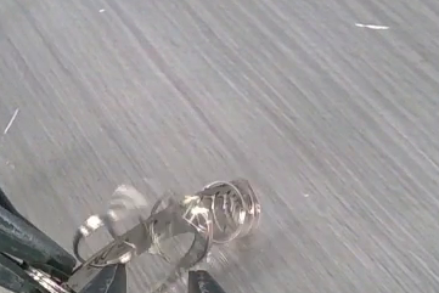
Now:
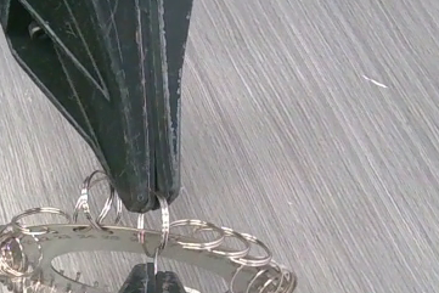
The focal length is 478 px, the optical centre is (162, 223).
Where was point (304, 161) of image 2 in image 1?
[311, 142]
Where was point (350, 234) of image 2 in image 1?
[385, 210]
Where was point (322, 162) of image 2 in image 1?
[332, 137]
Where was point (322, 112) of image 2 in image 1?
[319, 81]
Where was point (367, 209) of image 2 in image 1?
[399, 176]
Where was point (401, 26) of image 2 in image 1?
out of view
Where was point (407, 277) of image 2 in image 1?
out of view
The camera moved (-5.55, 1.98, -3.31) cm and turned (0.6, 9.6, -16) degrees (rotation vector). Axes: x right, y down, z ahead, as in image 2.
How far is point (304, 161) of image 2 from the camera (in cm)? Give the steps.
Match in image 1: (311, 142)
Lens distortion: small
Without the rotation = (311, 142) rotated by (-0.6, -9.6, 16) degrees = (243, 182)
Parallax in x = 243 - 304 = -61 px
Pixels from centre = 243 - 162 = 81 px
Depth = (focal length * move right - pixels from centre * move ahead) / parallax = (478 * (-5.55) - 81 * (-3.31)) / (-61) = (-2652.9 - (-268.11)) / (-61) = -2384.79 / (-61) = 39.1 cm
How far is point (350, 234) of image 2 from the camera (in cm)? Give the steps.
Match in image 1: (385, 210)
Lens distortion: small
Without the rotation = (385, 210) rotated by (-0.6, -9.6, 16) degrees = (289, 263)
Parallax in x = 289 - 350 = -61 px
Pixels from centre = 289 - 162 = 127 px
Depth = (focal length * move right - pixels from centre * move ahead) / parallax = (478 * (-5.55) - 127 * (-3.31)) / (-61) = (-2652.9 - (-420.37)) / (-61) = -2232.53 / (-61) = 36.6 cm
